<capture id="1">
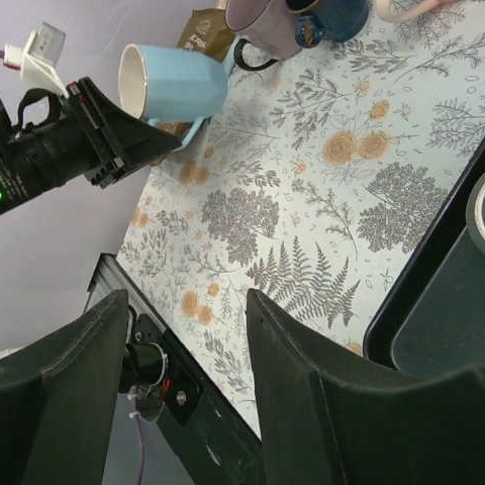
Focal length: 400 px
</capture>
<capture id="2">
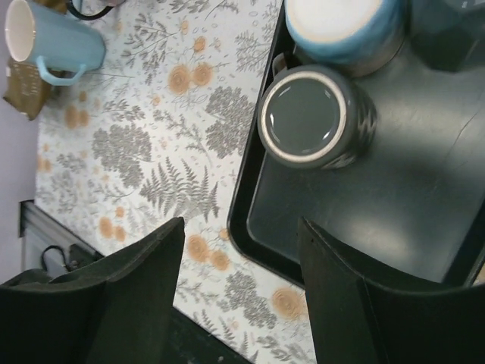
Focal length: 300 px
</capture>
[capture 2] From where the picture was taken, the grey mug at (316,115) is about 0.230 meters away.
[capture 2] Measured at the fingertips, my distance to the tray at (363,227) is 0.201 meters.
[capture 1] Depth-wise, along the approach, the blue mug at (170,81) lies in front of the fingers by 0.314 meters.
